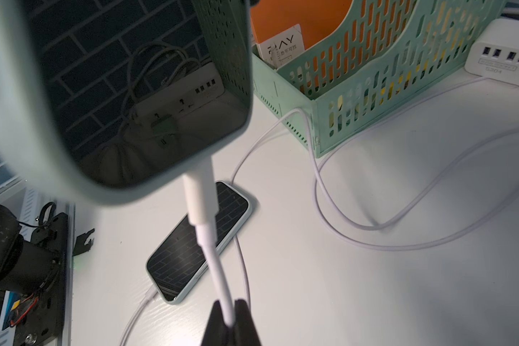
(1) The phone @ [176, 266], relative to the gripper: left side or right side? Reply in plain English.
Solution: Compared with the jaws, the phone @ [176, 266] is off to the left.
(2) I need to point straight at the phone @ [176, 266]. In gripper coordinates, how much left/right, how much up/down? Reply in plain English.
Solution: To line the gripper up with the phone @ [176, 266] in its own frame, it should move 6.1cm to the left and 14.4cm down.
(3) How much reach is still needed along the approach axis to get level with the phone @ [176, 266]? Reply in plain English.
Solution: Along the gripper's pointing direction, the phone @ [176, 266] lies ahead of the fingertips by 15.7cm.
